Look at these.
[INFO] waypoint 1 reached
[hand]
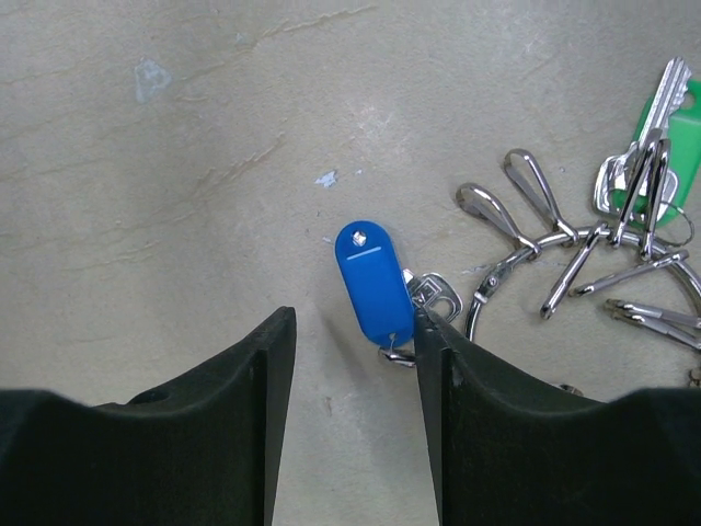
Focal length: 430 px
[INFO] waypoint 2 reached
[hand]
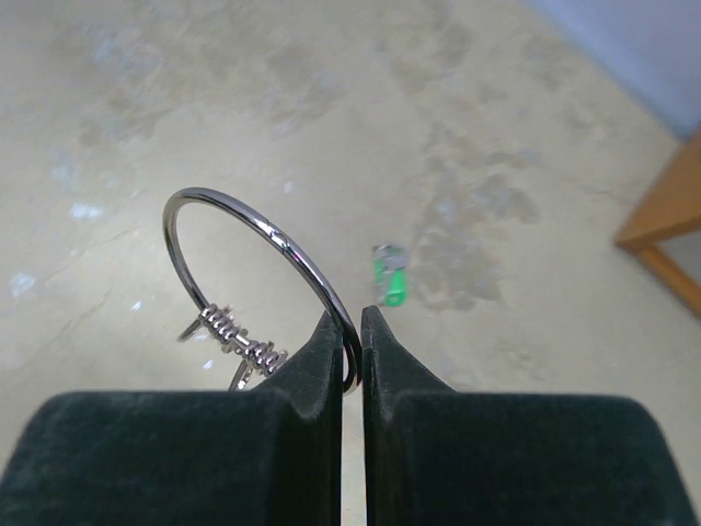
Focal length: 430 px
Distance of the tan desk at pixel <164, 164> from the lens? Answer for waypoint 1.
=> 17.8 cm
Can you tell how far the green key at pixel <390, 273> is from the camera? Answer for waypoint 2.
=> 36.2 cm
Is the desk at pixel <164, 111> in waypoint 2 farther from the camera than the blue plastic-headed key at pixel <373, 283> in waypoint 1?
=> yes
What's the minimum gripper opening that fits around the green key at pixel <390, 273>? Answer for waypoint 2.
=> 2.6 cm
